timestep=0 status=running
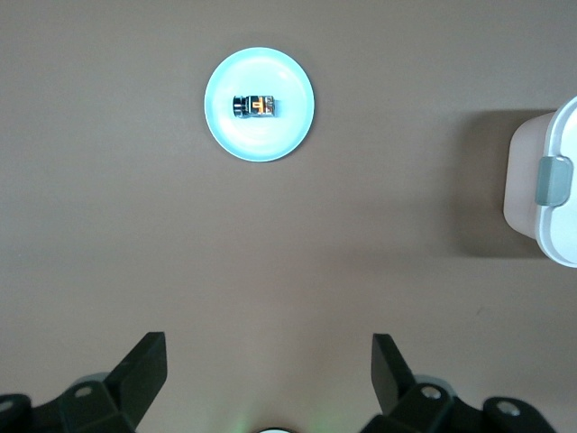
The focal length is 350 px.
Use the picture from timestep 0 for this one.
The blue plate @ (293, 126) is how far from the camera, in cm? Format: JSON {"value_cm": 60.0}
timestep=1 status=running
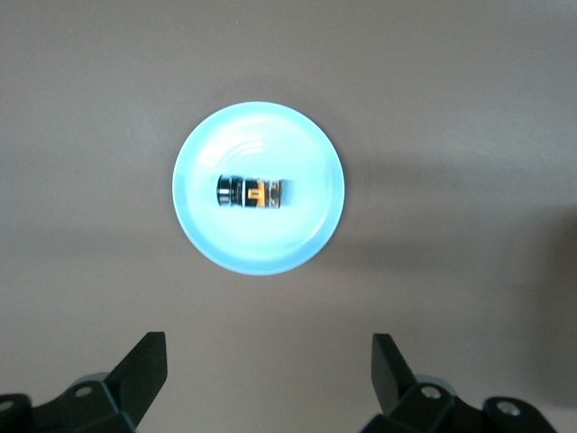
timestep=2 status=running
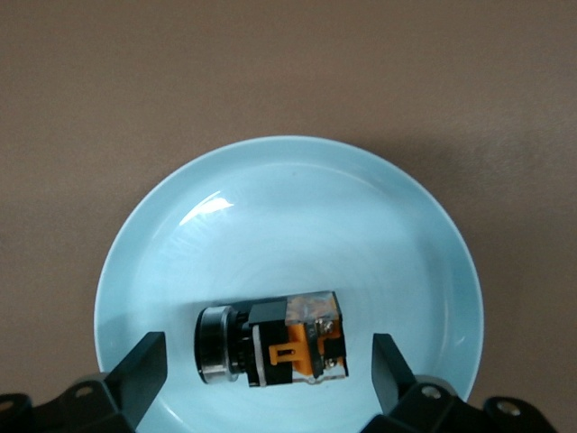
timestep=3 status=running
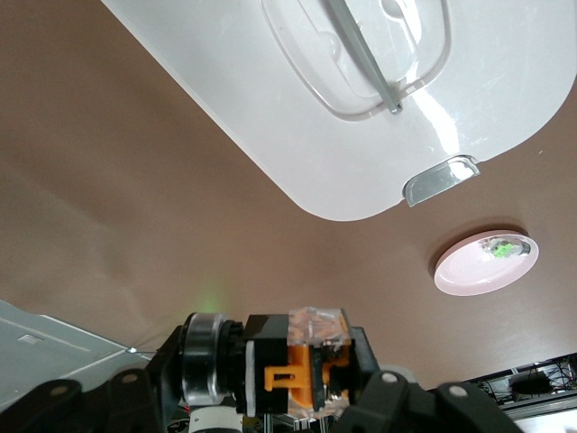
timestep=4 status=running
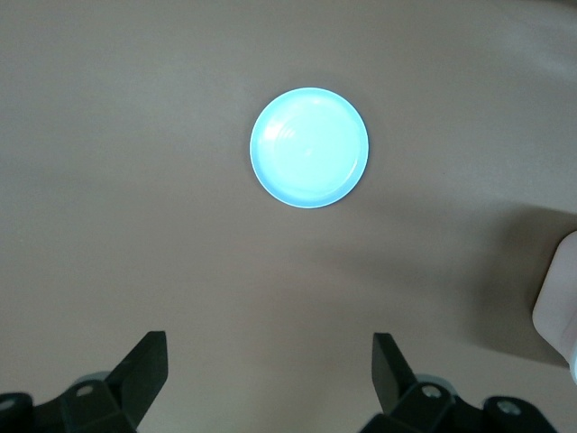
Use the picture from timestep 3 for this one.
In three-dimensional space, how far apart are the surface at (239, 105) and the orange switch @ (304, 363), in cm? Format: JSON {"value_cm": 18.5}
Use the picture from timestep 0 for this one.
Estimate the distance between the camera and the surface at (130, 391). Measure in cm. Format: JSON {"value_cm": 11.8}
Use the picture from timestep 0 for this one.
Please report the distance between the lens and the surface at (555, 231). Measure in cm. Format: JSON {"value_cm": 46.6}
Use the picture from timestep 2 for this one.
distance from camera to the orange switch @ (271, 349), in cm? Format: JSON {"value_cm": 15.1}
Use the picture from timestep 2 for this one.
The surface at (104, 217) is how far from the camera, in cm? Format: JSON {"value_cm": 18.0}
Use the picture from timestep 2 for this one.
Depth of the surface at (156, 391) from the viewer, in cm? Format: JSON {"value_cm": 14.1}
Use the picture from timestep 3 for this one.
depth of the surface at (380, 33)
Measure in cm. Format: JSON {"value_cm": 21.9}
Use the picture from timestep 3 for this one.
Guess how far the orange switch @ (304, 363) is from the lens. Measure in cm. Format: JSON {"value_cm": 12.5}
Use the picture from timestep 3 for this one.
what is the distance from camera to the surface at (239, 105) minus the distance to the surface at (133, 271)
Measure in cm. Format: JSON {"value_cm": -37.1}
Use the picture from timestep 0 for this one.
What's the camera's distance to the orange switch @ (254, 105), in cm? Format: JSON {"value_cm": 56.9}
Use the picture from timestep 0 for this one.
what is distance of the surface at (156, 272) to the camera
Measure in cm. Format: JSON {"value_cm": 66.3}
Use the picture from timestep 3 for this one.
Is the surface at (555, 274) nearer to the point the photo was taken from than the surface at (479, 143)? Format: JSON {"value": false}
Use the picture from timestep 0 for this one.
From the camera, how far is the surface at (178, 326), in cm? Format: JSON {"value_cm": 68.0}
